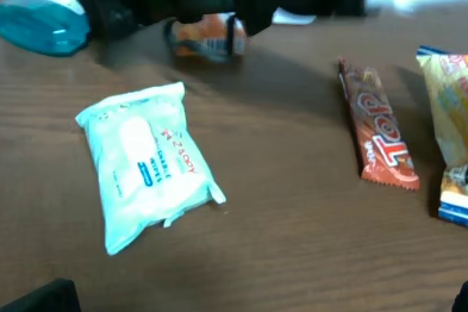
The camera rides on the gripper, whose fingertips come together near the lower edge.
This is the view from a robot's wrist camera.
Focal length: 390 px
**Question:** What translation, sideways and vertical only, points the jaws at the bottle at (39, 17)? Answer in centimetres.
**Answer:** left: 19.8 and up: 4.0

**Question:** can u tell if the chip bag at (154, 172) is left or right of gripper
**Answer:** left

**Question:** What forward advance puts the fingertips level with the chip bag at (154, 172)? Answer in centimetres.
**Answer:** 15.0

